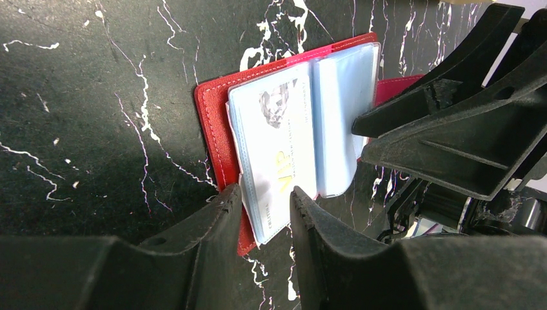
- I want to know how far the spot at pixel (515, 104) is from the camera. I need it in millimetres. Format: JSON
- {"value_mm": 148}
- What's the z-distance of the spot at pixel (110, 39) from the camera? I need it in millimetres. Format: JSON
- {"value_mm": 95}
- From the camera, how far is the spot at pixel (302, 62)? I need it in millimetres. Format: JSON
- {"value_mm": 161}
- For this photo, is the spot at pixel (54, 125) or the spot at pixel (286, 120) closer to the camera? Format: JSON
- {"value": "spot at pixel (54, 125)"}
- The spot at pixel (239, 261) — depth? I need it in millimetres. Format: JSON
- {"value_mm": 174}
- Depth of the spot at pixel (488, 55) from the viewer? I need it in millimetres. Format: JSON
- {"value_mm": 178}
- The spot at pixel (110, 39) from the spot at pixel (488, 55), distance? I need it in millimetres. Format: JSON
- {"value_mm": 216}
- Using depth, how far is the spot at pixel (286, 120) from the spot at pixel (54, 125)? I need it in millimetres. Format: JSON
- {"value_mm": 105}
